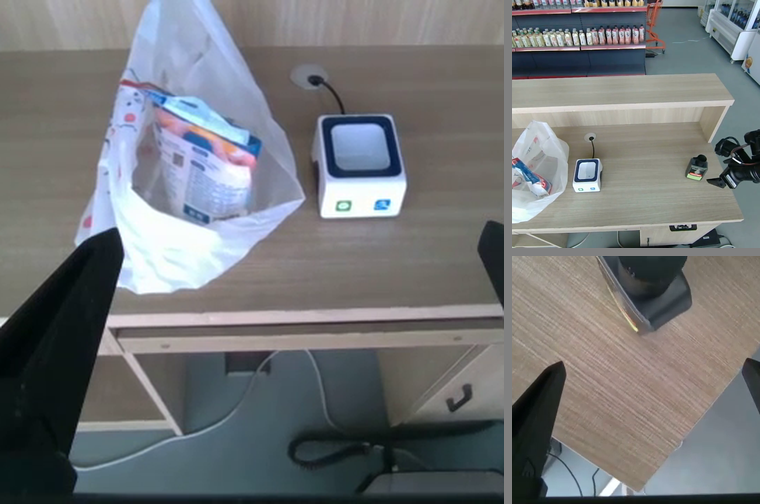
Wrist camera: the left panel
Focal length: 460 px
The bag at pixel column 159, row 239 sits 43cm from the camera.
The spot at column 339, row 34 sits 74cm from the camera.
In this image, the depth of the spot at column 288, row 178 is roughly 52cm.
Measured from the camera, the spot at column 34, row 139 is 63cm away.
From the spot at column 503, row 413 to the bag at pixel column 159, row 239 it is 91cm.
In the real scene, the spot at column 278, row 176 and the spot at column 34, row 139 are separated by 35cm, point to point.
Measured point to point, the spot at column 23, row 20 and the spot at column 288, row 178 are 50cm apart.
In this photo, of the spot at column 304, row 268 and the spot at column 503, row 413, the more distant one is the spot at column 503, row 413.
